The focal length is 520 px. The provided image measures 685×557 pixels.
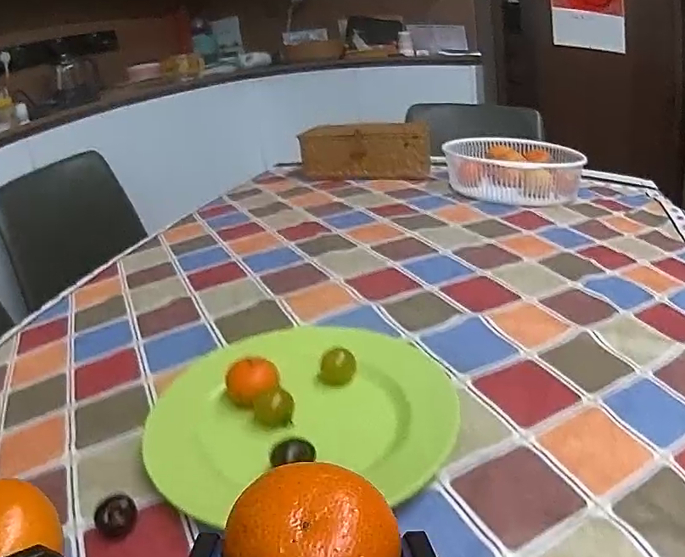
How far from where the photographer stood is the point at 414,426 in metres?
0.332

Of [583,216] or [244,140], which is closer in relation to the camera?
[583,216]

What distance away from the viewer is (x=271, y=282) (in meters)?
0.602

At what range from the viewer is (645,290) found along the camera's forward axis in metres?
0.533

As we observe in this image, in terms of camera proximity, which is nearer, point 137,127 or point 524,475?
point 524,475

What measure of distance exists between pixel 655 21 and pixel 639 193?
1.593 m

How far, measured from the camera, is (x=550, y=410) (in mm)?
358

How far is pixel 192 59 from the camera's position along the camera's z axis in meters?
2.167

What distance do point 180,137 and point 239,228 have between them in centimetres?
99.1

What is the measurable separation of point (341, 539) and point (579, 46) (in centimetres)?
248.5

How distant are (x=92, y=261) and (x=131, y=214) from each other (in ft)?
0.603

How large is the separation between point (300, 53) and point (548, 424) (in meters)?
2.090

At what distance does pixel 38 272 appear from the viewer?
3.380 ft

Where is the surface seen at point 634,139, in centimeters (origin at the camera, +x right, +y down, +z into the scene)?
(132.8, -71.3, 210.6)

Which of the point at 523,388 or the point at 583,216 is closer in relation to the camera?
the point at 523,388

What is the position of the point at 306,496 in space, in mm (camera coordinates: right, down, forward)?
(-7, 44, 101)

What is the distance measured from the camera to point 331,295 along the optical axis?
555mm

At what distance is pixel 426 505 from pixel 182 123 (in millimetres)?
1620

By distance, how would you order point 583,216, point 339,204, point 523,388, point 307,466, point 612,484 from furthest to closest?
point 339,204 > point 583,216 > point 523,388 > point 612,484 > point 307,466

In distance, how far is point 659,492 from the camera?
273 millimetres

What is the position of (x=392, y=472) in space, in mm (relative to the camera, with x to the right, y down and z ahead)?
(31, 113, 293)

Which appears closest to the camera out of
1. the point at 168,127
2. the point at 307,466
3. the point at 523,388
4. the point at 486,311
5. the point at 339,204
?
the point at 307,466

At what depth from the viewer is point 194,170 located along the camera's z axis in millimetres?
1721
